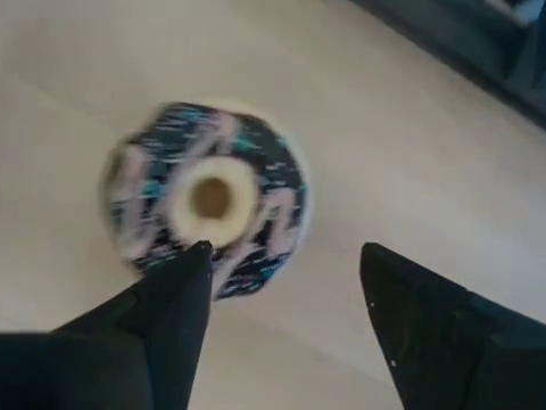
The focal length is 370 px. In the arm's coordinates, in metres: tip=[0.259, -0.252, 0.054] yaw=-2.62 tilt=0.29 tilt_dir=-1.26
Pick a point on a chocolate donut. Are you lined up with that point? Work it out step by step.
Chocolate donut: pixel (211, 199)
Where the gripper would land: (277, 245)
Error right in the image: about -0.026 m
Error up in the image: about 0.019 m
Image right, in the arm's axes = (cos(yaw), sin(yaw)) = (cos(-2.62), sin(-2.62)) = (-0.867, -0.498)
Image up, in the arm's axes = (-sin(yaw), cos(yaw)) = (0.498, -0.867)
Move = error right * image right + error up * image up = -0.026 * (-0.867, -0.498) + 0.019 * (0.498, -0.867) = (0.032, -0.004) m
Target = tip + move = (0.259, -0.252) + (0.032, -0.004) = (0.291, -0.256) m
Distance to move = sqrt(0.032^2 + (-0.004)^2) = 0.032 m
Lined up (within 0.02 m)? 0.032 >= 0.02, so no
